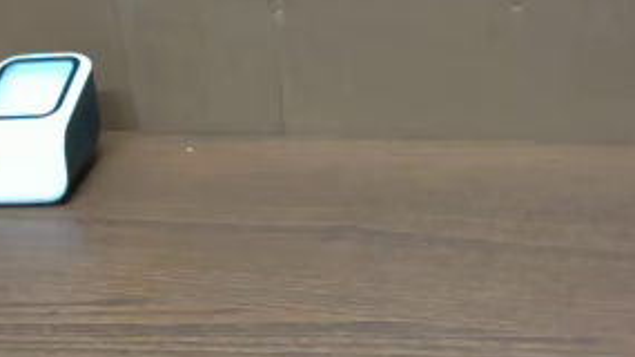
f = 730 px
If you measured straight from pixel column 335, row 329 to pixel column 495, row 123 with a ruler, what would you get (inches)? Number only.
11.1
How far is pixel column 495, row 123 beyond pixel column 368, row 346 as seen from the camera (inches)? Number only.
8.7
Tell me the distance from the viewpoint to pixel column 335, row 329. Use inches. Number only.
16.0
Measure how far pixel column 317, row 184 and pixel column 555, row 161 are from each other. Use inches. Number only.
7.4
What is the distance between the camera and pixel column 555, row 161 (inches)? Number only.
22.7
